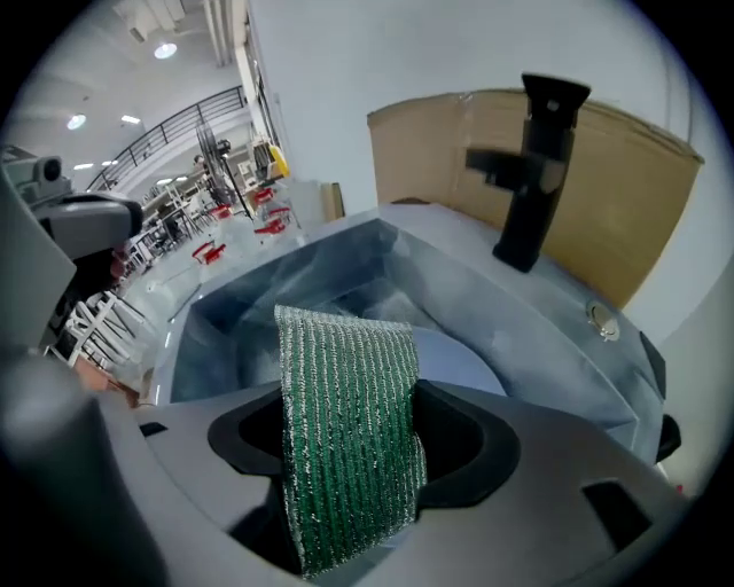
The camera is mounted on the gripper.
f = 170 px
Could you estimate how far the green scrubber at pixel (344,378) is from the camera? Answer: 7.5 centimetres
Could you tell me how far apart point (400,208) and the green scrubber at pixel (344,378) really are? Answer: 31.1 centimetres
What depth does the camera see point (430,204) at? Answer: 29.9 centimetres
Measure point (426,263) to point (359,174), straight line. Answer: 48.6 centimetres
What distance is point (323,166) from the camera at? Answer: 74.2 centimetres
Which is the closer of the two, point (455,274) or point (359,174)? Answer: point (455,274)
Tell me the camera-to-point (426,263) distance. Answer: 23.2 centimetres
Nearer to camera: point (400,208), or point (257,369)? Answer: point (257,369)
